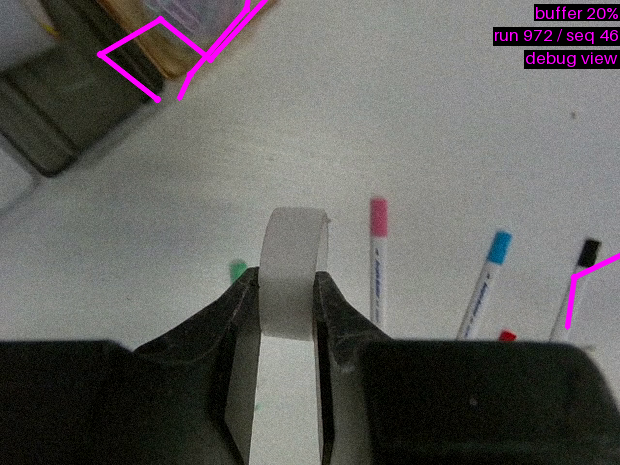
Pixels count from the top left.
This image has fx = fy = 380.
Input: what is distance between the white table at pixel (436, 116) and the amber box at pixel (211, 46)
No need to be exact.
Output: 197 mm.
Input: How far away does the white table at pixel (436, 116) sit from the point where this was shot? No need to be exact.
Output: 318 mm.
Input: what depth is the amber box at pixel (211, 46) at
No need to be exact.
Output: 206 mm.
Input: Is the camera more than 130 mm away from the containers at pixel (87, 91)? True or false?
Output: True.
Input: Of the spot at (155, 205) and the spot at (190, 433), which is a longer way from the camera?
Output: The spot at (155, 205).
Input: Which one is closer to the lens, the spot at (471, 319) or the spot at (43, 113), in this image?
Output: The spot at (43, 113).
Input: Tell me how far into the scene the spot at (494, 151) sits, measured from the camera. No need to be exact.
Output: 339 mm.
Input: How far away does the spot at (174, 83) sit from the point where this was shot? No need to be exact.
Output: 260 mm.
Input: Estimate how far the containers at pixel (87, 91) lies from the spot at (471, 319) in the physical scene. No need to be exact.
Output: 362 mm.
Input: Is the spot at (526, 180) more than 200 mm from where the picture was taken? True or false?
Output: True.
